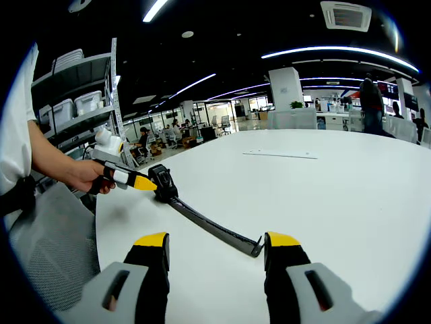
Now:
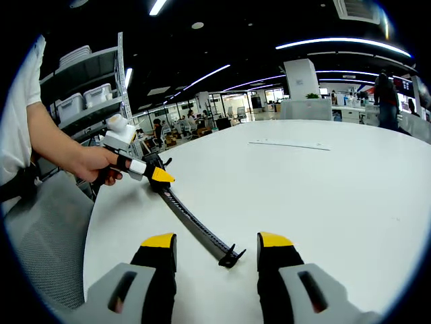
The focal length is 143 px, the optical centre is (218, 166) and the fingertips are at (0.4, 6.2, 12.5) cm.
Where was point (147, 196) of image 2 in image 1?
[155, 205]
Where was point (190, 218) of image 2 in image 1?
[208, 222]
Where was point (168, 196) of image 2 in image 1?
[176, 202]
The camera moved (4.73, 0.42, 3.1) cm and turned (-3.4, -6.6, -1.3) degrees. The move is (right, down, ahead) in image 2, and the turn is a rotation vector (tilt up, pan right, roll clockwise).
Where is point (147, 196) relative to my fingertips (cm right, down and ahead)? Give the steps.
Same point in image 1: (155, 205)
Lens distortion: small
Without the rotation = (155, 205) rotated by (3.4, 6.6, 1.3) degrees = (174, 193)
Disparity in x = 174 - 147 = 27 px
Pixels from centre = 174 - 218 = -44 px
Depth = (focal length * move right - pixels from centre * move ahead) / disparity = (143 * 4.73 - (-44) * 3.1) / 27 = (676.39 - (-136.4)) / 27 = 812.79 / 27 = 30.1 cm
Right of the camera ~ -16.6 cm
Down from the camera ~ 7.2 cm
From the fingertips = (right, down, depth) - fingertips = (-16.6, 7.2, 30.1) - (0.4, 6.2, 12.5) = (-17.0, 1.0, 17.6) cm
Would the fingertips close on that exact spot? no
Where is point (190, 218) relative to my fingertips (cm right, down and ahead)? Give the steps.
Same point in image 1: (208, 222)
Lens distortion: small
Without the rotation = (208, 222) rotated by (3.4, 6.6, 1.3) degrees = (223, 212)
Disparity in x = 223 - 190 = 33 px
Pixels from centre = 223 - 218 = 5 px
Depth = (focal length * move right - pixels from centre * move ahead) / disparity = (143 * 4.73 - 5 * 3.1) / 33 = (676.39 - 15.5) / 33 = 660.89 / 33 = 20.0 cm
Right of the camera ~ -4.2 cm
Down from the camera ~ 7.8 cm
From the fingertips = (right, down, depth) - fingertips = (-4.2, 7.8, 20.0) - (0.4, 6.2, 12.5) = (-4.6, 1.6, 7.5) cm
Would the fingertips close on that exact spot? no
